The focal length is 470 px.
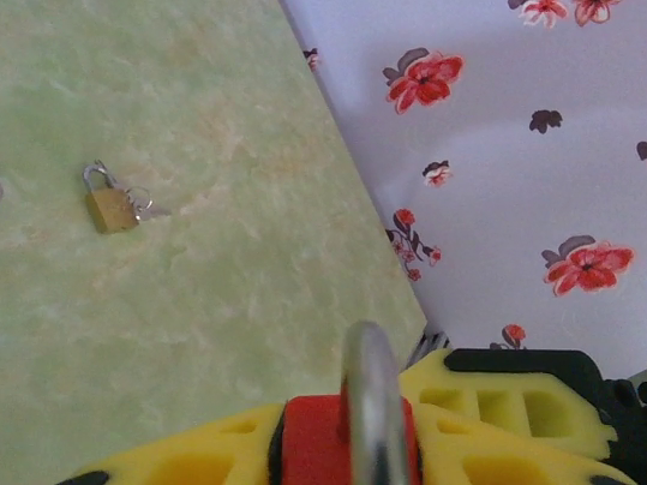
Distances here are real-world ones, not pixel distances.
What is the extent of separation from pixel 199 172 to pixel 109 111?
8.0cm

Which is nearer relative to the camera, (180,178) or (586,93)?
(180,178)

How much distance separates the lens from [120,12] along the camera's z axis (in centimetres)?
37.5

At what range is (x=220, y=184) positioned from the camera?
0.397 meters

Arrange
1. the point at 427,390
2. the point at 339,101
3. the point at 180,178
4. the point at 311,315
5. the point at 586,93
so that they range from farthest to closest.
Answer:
1. the point at 339,101
2. the point at 586,93
3. the point at 311,315
4. the point at 180,178
5. the point at 427,390

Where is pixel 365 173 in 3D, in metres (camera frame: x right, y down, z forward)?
(0.068, -0.110, 0.756)

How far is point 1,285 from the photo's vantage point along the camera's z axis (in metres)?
0.222

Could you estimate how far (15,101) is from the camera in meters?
0.266

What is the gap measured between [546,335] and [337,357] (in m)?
0.413

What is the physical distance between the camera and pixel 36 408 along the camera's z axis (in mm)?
213

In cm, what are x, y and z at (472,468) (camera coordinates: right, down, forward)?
(2.1, 3.3, 6.6)

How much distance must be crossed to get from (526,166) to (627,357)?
0.316 meters

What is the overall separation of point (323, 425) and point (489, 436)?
26 millimetres

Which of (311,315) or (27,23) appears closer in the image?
(27,23)

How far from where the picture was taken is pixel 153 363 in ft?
0.899

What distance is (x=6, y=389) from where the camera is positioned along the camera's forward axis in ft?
0.677

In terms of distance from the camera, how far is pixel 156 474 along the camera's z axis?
64mm

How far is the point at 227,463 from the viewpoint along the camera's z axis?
0.225ft

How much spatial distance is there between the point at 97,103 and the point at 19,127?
64 millimetres

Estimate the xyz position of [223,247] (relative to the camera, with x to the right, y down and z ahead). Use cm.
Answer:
(-7.7, 0.4, 37.0)

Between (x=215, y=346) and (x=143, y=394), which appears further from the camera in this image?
(x=215, y=346)

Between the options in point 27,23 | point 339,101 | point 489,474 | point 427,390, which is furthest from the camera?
point 339,101

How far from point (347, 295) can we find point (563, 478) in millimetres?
458
